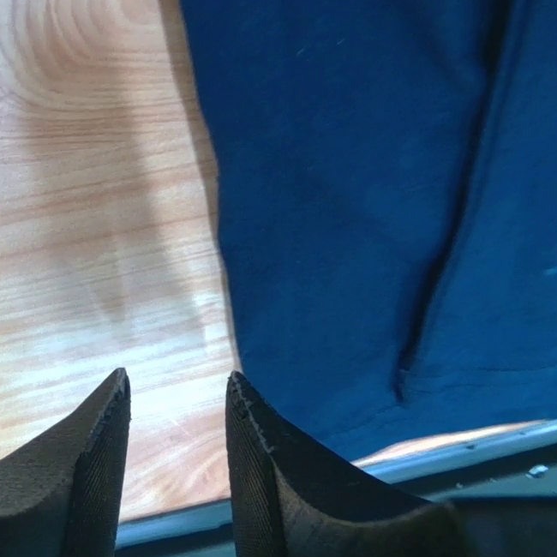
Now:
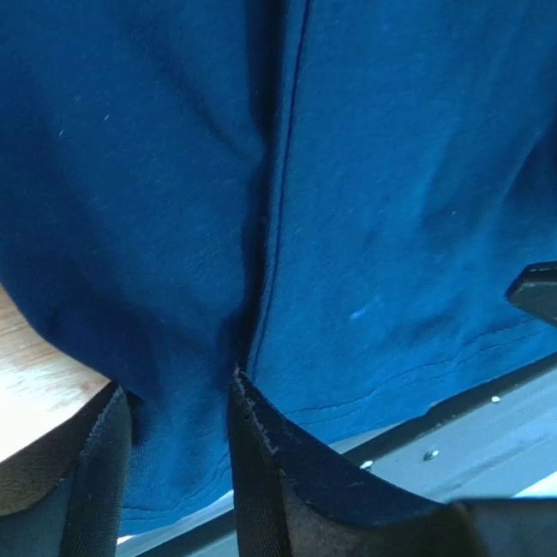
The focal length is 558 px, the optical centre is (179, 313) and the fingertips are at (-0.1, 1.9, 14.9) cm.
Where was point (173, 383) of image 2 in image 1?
[349, 325]
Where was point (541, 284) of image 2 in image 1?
out of view
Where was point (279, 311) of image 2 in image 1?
[471, 253]
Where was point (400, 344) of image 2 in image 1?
out of view
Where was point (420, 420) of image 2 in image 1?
out of view
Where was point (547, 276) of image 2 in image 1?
out of view
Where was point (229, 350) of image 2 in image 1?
[415, 293]
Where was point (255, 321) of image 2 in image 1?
[445, 262]
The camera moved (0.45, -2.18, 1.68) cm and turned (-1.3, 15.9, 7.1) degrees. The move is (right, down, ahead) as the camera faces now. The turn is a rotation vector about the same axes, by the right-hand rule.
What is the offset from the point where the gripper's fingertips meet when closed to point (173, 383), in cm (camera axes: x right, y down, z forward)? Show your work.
In image 1: (349, 325)
Lens distortion: small
Without the rotation = (349, 325) rotated by (1.3, -15.9, -7.1) degrees = (189, 301)
Disparity in y = 301 - 383 = -82 px
Pixels from centre = 301 - 313 = -12 px
Depth = (focal length · move down - pixels from centre · move ahead) / disparity = (558 · (-2.18) - (-12) · 1.68) / (-82) = (-1216.44 - (-20.16)) / (-82) = -1196.28 / (-82) = 14.6 cm
Right of the camera = (x - centre x) · depth / focal length = (173 - 179) · 14.6 / 558 = -0.2 cm
Down from the camera = (y - centre y) · depth / focal length = (383 - 313) · 14.6 / 558 = 1.8 cm
From the fingertips = (right, down, depth) - fingertips = (-0.2, 1.8, 14.6) - (-0.1, 1.9, 14.9) = (-0.1, -0.1, -0.3) cm
Between the fingers? yes
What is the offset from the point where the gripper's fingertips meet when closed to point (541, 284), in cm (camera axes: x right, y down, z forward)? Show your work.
In image 1: out of view, so can't triangulate
Estimated depth ≈ 13.3 cm
Right of the camera = (x - centre x) · depth / focal length = (541 - 179) · 13.3 / 558 = 8.6 cm
Down from the camera = (y - centre y) · depth / focal length = (284 - 313) · 13.3 / 558 = -0.7 cm
From the fingertips = (right, down, depth) - fingertips = (8.6, -0.7, 13.3) - (-0.1, 1.9, 14.9) = (8.7, -2.6, -1.6) cm
Between the fingers? no
